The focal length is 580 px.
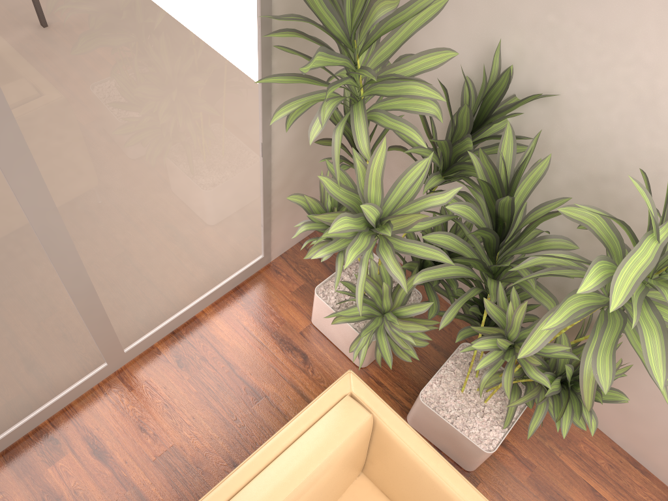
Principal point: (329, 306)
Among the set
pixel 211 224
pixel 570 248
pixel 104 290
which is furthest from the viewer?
pixel 211 224

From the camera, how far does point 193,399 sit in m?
2.93

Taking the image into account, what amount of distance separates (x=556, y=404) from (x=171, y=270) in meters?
1.78

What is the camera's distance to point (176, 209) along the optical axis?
245 centimetres

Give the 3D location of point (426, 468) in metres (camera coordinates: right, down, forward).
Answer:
(0.34, 0.58, 2.05)

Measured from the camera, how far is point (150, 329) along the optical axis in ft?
9.63

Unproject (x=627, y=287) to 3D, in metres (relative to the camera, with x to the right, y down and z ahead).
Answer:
(0.67, -0.04, 1.29)

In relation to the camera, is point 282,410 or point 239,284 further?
point 239,284

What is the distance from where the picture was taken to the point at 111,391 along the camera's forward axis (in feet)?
9.56

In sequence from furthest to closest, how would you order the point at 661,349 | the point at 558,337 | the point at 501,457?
1. the point at 501,457
2. the point at 558,337
3. the point at 661,349

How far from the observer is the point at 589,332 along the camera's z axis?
2.70 m

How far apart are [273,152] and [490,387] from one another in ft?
4.84

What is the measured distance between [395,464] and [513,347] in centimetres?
65

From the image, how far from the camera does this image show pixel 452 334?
3269mm

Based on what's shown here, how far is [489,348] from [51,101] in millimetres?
1517

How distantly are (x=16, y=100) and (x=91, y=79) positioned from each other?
228 mm

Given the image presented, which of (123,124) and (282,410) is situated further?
(282,410)

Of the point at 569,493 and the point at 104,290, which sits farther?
the point at 569,493

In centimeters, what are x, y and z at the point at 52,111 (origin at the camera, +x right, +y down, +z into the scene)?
(-83, -58, 172)

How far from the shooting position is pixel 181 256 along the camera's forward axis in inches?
107

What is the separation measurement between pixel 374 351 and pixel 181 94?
155cm

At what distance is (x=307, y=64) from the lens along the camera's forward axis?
5.23 feet

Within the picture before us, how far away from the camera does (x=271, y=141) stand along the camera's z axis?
2.60 m
